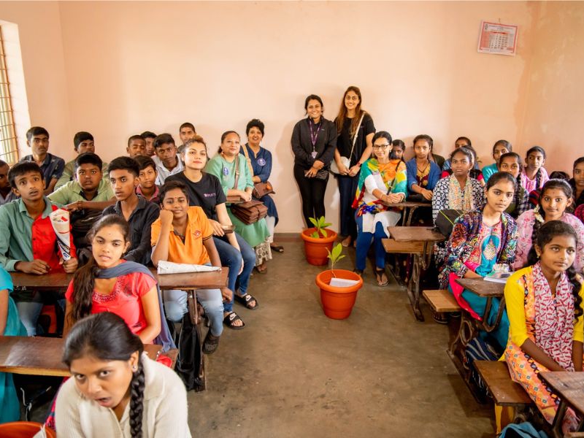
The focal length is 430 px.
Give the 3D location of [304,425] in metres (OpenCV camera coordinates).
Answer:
(0.07, 1.20, 2.49)

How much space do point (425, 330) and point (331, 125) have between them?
2622mm

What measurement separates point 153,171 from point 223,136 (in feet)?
2.80

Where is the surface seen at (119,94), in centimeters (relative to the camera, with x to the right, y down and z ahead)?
(-207, -149, 514)

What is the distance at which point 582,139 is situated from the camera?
4285 mm

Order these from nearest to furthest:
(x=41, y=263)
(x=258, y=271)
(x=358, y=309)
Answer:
(x=41, y=263)
(x=358, y=309)
(x=258, y=271)

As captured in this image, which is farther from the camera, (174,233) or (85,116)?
(85,116)

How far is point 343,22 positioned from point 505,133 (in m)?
2.45

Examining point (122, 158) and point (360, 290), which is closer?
point (122, 158)

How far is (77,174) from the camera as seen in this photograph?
329cm

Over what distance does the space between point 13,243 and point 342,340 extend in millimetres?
2424

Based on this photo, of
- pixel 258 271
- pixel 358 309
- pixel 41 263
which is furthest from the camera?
pixel 258 271

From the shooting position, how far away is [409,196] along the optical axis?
455 centimetres

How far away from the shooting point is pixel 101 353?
137 centimetres

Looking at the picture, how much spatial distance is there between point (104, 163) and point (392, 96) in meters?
3.53

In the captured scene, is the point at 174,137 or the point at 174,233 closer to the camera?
the point at 174,233

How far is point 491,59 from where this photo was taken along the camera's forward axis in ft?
16.9

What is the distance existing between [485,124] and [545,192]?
2.67 metres

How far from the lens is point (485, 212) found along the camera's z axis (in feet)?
10.2

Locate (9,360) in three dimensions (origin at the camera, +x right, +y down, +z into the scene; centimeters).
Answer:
(-119, 60, 180)

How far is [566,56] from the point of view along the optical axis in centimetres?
452

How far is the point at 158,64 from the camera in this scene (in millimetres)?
5055

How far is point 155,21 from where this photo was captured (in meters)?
4.93
